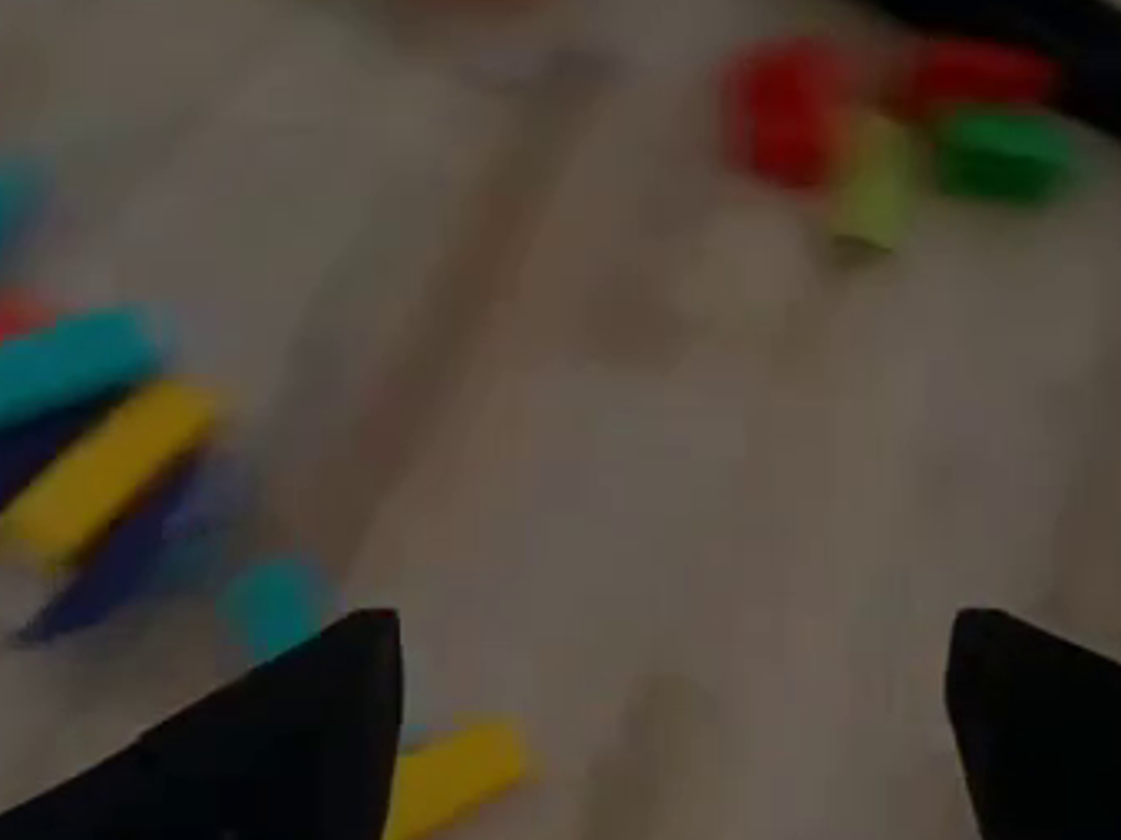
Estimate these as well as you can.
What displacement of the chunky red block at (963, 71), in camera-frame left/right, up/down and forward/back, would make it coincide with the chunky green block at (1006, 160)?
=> right by 16 mm, down by 45 mm, back by 10 mm
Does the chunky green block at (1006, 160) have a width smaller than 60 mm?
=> yes
